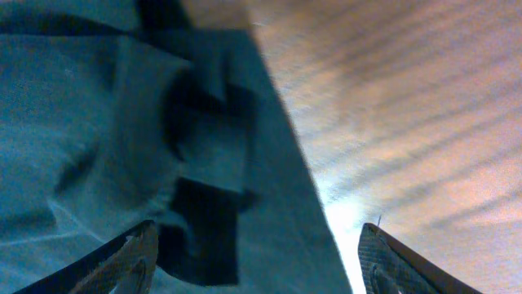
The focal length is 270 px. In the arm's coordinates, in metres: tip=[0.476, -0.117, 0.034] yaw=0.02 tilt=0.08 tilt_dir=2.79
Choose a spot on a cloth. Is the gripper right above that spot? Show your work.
Cloth: pixel (73, 72)
Going straight down, the gripper lands at: (264, 180)
Error right in the image ≈ -0.084 m
Error up in the image ≈ 0.055 m
Image right, in the arm's axes = (cos(yaw), sin(yaw)) = (cos(0.02), sin(0.02)) = (1.000, 0.020)
Image up, in the arm's axes = (-sin(yaw), cos(yaw)) = (-0.020, 1.000)
Move = error right × image right + error up × image up = -0.084 × (1.000, 0.020) + 0.055 × (-0.020, 1.000) = (-0.085, 0.053) m
Goal = tip + move = (0.476, -0.117) + (-0.085, 0.053) = (0.391, -0.064) m
Length of the move = √((-0.085)² + 0.053²) = 0.100 m
Lined up (within 0.02 m)? 0.100 ≥ 0.02, so no
